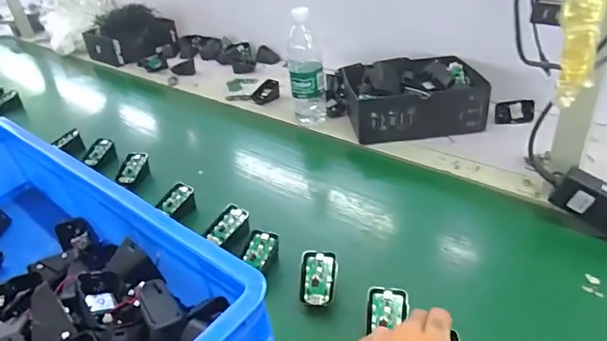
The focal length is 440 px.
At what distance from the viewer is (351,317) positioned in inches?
23.65

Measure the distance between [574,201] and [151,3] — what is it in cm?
157.2

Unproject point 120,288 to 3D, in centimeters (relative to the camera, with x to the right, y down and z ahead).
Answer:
(-18.7, 12.1, 45.1)

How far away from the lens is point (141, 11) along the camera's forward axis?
1.413 meters

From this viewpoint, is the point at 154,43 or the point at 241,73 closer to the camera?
the point at 241,73

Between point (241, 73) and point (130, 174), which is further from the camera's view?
point (241, 73)

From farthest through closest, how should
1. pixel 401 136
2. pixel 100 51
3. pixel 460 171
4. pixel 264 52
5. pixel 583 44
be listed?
pixel 100 51 → pixel 264 52 → pixel 401 136 → pixel 460 171 → pixel 583 44

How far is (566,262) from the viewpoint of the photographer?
0.625 metres

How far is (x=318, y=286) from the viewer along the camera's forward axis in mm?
535

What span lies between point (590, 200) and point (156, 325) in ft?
1.741

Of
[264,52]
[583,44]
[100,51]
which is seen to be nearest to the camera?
[583,44]

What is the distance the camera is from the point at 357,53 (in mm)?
1148

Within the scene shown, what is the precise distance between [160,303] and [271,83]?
700mm

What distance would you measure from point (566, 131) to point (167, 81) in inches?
38.82

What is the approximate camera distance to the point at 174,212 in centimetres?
70.0

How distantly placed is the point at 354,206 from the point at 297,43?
0.349 meters

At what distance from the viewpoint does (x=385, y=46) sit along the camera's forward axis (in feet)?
3.696

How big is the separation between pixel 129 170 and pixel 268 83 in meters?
0.392

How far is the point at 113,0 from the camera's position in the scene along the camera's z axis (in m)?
1.769

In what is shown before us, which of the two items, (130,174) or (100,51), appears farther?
(100,51)

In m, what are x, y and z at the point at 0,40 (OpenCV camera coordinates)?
(-1.430, -0.615, 2.086)

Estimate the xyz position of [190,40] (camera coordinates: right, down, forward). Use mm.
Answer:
(-378, -432, 1475)

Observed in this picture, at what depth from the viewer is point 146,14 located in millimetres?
1416
